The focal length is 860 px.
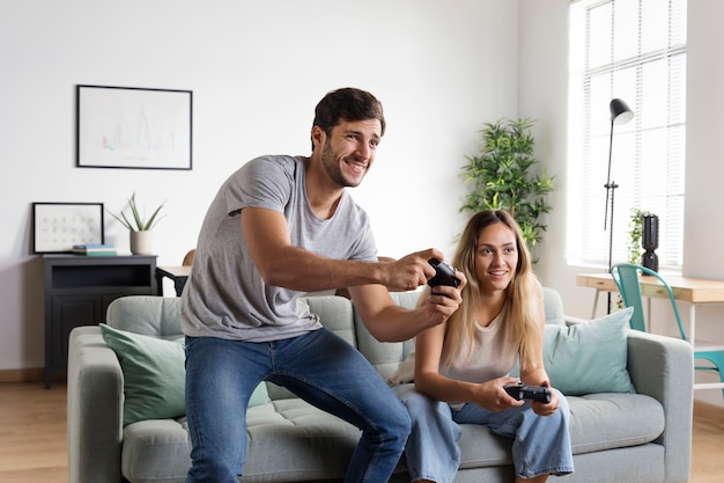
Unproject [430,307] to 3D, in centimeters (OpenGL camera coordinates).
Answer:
(18, -17, -224)

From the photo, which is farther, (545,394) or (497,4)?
(497,4)

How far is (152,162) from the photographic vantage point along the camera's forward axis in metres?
5.91

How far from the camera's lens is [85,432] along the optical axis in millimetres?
2434

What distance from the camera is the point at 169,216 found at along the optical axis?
5.95 metres

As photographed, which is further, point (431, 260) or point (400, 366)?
point (400, 366)

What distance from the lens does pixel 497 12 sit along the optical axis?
6727mm

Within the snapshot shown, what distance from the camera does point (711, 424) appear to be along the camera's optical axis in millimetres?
4590

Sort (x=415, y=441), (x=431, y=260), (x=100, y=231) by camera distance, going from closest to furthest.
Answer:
(x=431, y=260)
(x=415, y=441)
(x=100, y=231)

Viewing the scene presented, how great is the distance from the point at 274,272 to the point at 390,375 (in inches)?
46.5

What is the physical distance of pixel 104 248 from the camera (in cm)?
557

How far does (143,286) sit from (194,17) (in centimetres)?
189

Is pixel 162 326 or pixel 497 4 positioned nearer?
pixel 162 326

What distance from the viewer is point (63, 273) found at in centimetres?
568

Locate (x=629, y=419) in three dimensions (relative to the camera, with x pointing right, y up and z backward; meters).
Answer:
(0.91, -0.61, -2.93)

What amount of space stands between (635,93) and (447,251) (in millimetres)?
1884

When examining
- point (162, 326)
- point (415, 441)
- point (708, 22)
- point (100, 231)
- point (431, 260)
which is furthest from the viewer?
point (100, 231)

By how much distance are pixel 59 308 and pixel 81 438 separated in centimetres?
324

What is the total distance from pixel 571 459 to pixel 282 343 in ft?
3.12

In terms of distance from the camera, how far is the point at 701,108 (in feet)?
15.7

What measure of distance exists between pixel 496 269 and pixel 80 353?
1.33 metres

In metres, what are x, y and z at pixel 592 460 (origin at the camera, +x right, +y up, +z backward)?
(0.77, -0.73, -2.87)

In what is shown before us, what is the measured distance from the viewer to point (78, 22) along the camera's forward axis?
573 centimetres
